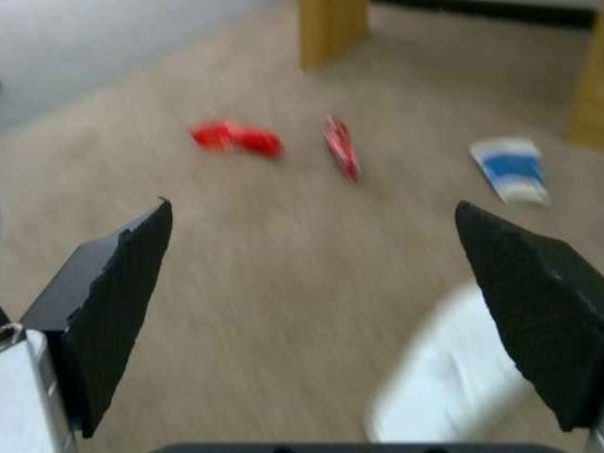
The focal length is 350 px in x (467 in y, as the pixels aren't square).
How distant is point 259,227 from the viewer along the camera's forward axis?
61.3 cm

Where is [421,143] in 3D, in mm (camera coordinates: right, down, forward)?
(256, -134, 751)

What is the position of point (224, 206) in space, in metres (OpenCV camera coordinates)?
(-0.151, -0.029, 0.658)

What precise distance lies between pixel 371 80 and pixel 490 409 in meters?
0.756

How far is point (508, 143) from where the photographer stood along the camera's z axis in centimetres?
68.0

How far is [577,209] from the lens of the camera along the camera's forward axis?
589 mm

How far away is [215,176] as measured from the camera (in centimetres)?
72.3

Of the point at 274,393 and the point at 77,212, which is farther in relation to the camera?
the point at 77,212

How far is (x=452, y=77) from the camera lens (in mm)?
953

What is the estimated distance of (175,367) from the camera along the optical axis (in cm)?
44.9

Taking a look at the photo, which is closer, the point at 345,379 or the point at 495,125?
the point at 345,379

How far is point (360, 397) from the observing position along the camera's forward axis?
1.352 feet

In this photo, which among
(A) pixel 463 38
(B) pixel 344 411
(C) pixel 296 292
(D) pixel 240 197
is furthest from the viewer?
(A) pixel 463 38

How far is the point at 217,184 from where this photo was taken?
703 millimetres

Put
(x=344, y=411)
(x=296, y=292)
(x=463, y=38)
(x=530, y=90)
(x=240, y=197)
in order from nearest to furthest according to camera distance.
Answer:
(x=344, y=411), (x=296, y=292), (x=240, y=197), (x=530, y=90), (x=463, y=38)

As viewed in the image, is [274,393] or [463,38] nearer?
[274,393]

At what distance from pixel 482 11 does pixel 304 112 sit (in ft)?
2.720

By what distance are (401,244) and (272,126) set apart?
41.7cm

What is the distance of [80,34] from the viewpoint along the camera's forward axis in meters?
1.541

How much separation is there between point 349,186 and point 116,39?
1315mm

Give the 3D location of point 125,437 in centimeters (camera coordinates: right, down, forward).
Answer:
(-20.8, 18.6, 39.5)

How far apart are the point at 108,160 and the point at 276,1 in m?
1.135

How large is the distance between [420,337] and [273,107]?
616mm
